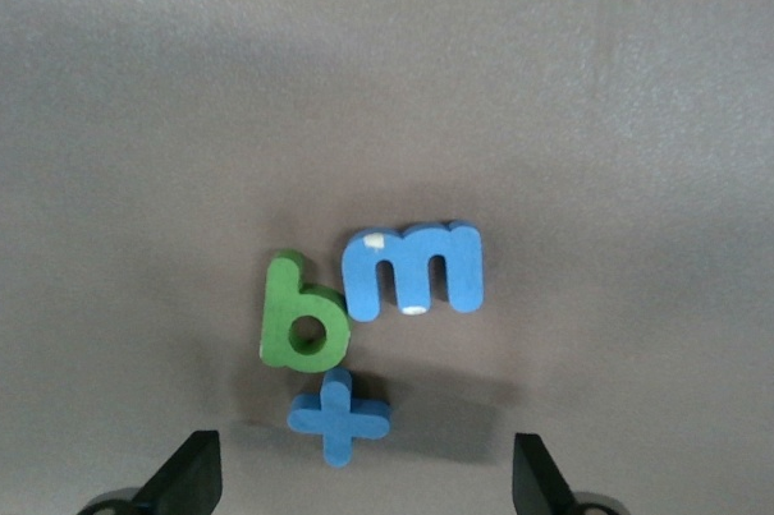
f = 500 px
Determine the vertical component, in the gripper camera image, of the blue plus-shaped letter at pixel (x=339, y=417)'s offset from the gripper's pointing line. Give it in centimeters. Return JSON. Use signs: + is up.
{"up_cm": 2}
Camera distance of the blue plus-shaped letter at pixel (x=339, y=417) (centimeters)? Return JSON.
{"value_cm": 14}
